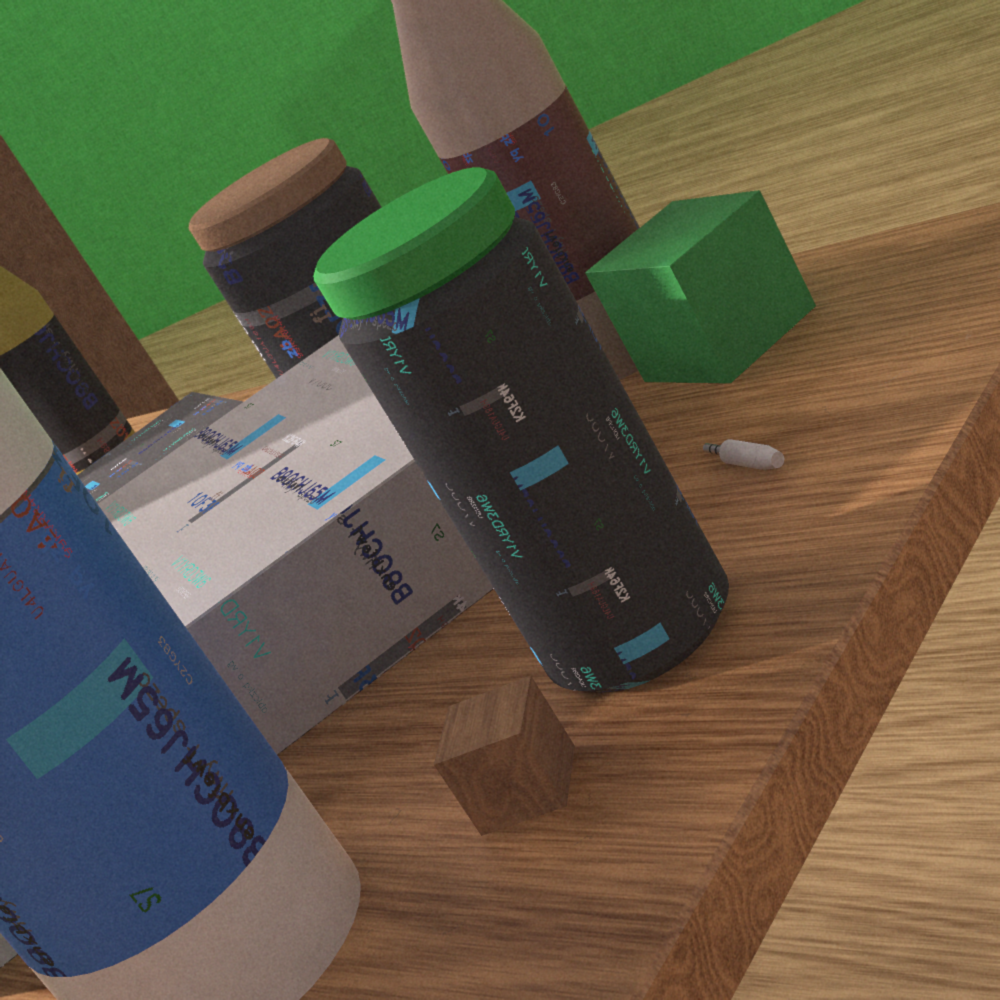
As the crow flies, the plug at (746, 454) to the point at (250, 711) is 19.1 centimeters.
The distance of the cube at (505, 756) from the point at (281, 83) is about 404.1 centimeters.
The camera depth at the plug at (746, 454) is 58.0 centimeters.
Comparing the cube at (505, 756) with the block at (702, 289), the object at greater depth is the block.
Relative to the camera, the jar at (524, 432) sits at a depth of 46.3 centimeters.
When the point at (281, 83) and the point at (250, 711) are compared by camera distance, the farther is the point at (281, 83).
